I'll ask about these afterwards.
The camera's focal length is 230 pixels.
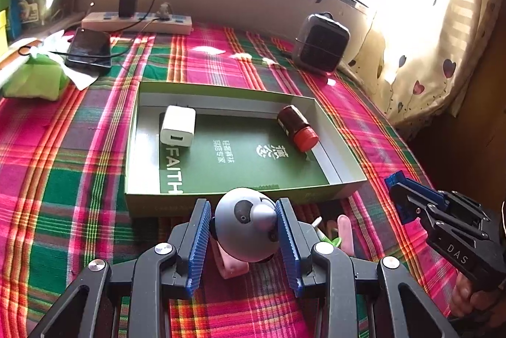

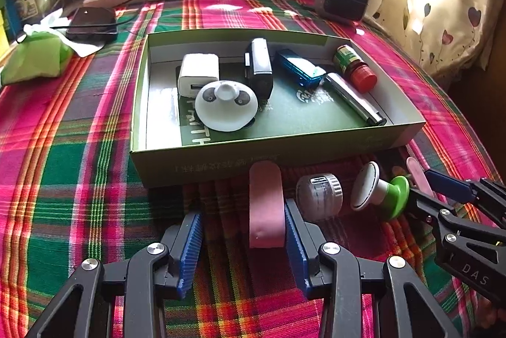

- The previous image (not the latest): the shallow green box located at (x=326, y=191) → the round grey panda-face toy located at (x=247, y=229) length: 5.1 inches
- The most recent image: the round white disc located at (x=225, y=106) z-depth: 6.2 inches
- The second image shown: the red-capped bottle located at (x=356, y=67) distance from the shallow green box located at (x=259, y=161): 6.7 inches
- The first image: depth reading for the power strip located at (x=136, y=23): 15.4 inches
